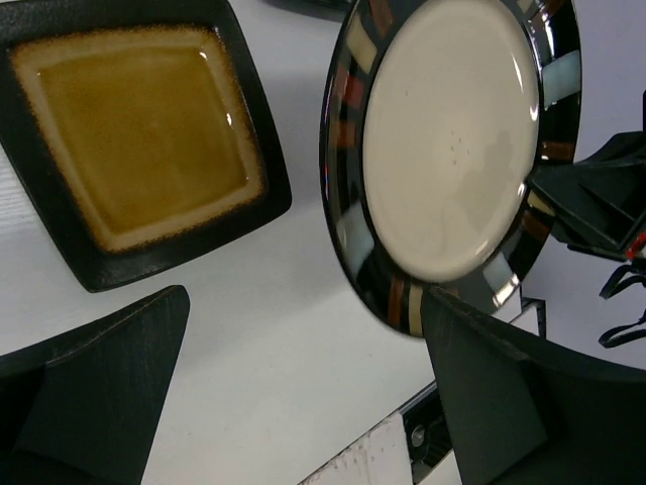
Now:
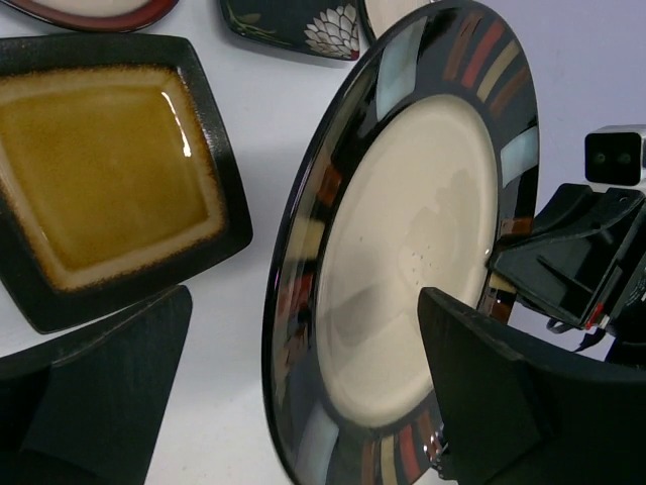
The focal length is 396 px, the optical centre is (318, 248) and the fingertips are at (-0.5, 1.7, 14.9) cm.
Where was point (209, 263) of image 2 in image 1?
[249, 228]
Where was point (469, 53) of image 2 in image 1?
out of view
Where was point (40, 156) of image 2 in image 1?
[85, 118]
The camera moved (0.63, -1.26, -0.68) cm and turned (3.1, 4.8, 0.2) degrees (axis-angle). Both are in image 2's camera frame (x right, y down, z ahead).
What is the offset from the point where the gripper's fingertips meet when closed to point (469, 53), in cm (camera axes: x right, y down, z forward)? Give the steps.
In image 1: out of view, so can't triangulate
Estimated depth ≈ 15.7 cm
Right of the camera = (x - centre x) * depth / focal length = (469 - 318) * 15.7 / 396 = 6.0 cm
Down from the camera = (y - centre y) * depth / focal length = (53 - 248) * 15.7 / 396 = -7.7 cm
From the fingertips = (right, down, depth) - fingertips = (6.0, -7.7, 15.7) - (-0.5, 1.7, 14.9) = (6.5, -9.4, 0.8) cm
Between the fingers? no
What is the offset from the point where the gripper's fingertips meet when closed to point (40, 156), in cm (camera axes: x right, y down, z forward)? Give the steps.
In image 1: (85, 118)
Lens distortion: small
Corrected for the turn = (85, 118) rotated by (-3.1, -4.8, -0.2) degrees = (42, 136)
Disparity in y = 136 - 156 = -20 px
Pixels from centre = 136 - 248 = -112 px
Depth = (focal length * move down - pixels from centre * move ahead) / disparity = (396 * (-1.26) - (-112) * (-0.68)) / (-20) = (-498.96 - 76.16) / (-20) = -575.12 / (-20) = 28.8 cm
Right of the camera ≈ -20.5 cm
Down from the camera ≈ -6.8 cm
From the fingertips = (right, down, depth) - fingertips = (-20.5, -6.8, 28.8) - (-0.5, 1.7, 14.9) = (-20.0, -8.5, 13.9) cm
Between the fingers? no
